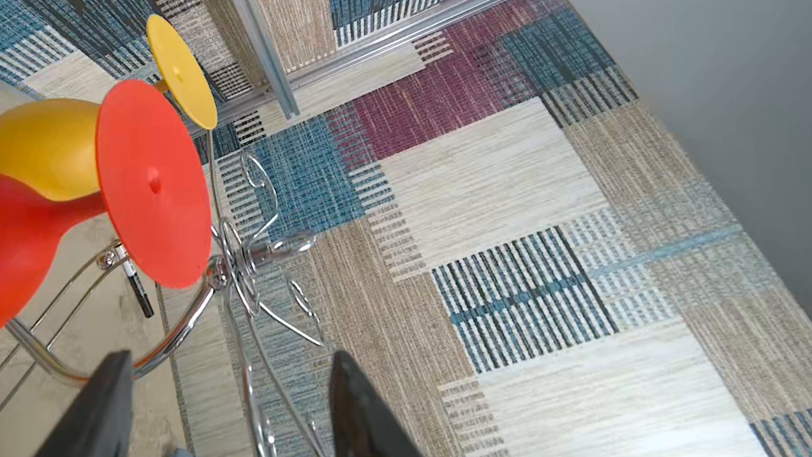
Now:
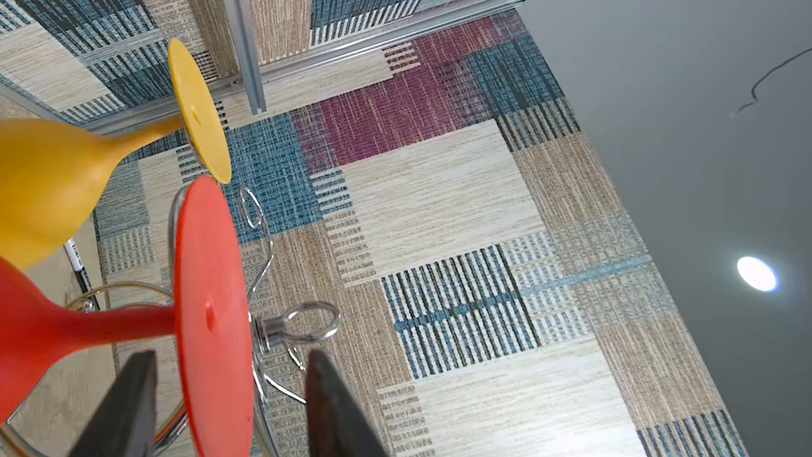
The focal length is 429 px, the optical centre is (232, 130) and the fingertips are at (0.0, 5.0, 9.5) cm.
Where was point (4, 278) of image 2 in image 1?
[13, 182]
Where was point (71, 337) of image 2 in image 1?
[62, 217]
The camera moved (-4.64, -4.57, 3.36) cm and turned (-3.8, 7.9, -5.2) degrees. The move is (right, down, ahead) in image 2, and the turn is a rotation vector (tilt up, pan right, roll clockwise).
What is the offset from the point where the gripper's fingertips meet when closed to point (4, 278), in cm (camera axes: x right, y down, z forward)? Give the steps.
Same point in image 1: (13, 182)
Lens distortion: small
With the camera's turn undone = (13, 182) rotated by (3.8, -7.9, 5.2) degrees = (-69, 132)
Parallax in y = 132 - 278 = -146 px
Pixels from centre = 132 - 130 = 2 px
Depth = (focal length * move down - pixels from centre * move ahead) / parallax = (429 * (-4.57) - 2 * 3.36) / (-146) = (-1960.53 - 6.72) / (-146) = -1967.25 / (-146) = 13.5 cm
Right of the camera ≈ -7.2 cm
Down from the camera ≈ 4.4 cm
Offset = (right, down, depth) - fingertips = (-7.2, 4.4, 13.5) - (0.0, 5.0, 9.5) = (-7.2, -0.6, 4.0) cm
If I closed now, would that point be between the fingertips? no
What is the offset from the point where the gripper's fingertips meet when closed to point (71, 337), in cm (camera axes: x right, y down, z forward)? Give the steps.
Same point in image 1: (62, 217)
Lens distortion: small
With the camera's turn undone = (62, 217) rotated by (3.8, -7.9, 5.2) degrees = (-15, 173)
Parallax in y = 173 - 337 = -164 px
Pixels from centre = 173 - 130 = 43 px
Depth = (focal length * move down - pixels from centre * move ahead) / parallax = (429 * (-4.57) - 43 * 3.36) / (-164) = (-1960.53 - 144.48) / (-164) = -2105.01 / (-164) = 12.8 cm
Right of the camera ≈ -4.8 cm
Down from the camera ≈ 5.8 cm
Offset = (right, down, depth) - fingertips = (-4.8, 5.8, 12.8) - (0.0, 5.0, 9.5) = (-4.8, 0.8, 3.3) cm
If I closed now, would that point be between the fingertips? no
